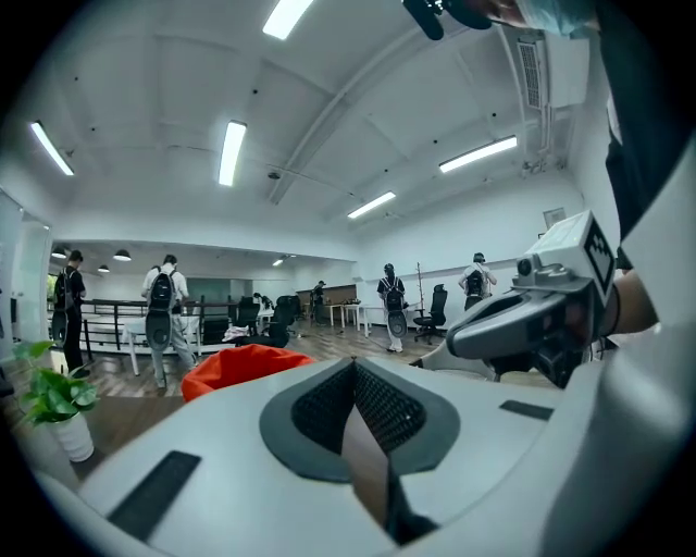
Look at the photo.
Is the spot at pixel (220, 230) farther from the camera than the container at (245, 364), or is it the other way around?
The spot at pixel (220, 230) is further away.
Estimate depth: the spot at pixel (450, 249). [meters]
Estimated at 3.28 meters.
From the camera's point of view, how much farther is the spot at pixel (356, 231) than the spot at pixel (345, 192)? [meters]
It's 2.13 meters farther away.
